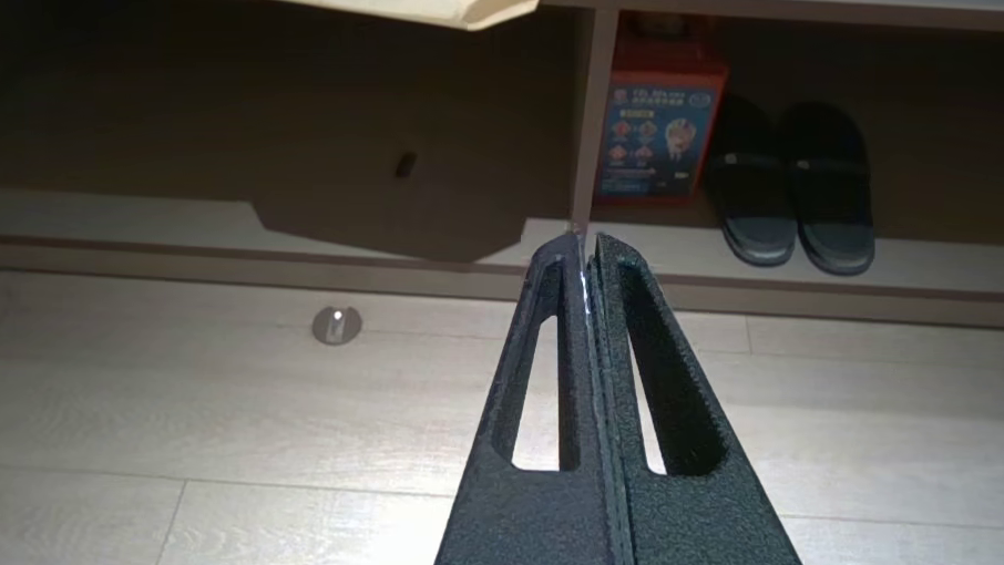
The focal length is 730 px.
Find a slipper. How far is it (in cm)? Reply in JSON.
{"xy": [745, 175], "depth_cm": 88.2}
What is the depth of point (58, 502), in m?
0.735
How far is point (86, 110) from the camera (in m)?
0.962
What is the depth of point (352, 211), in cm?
87.9
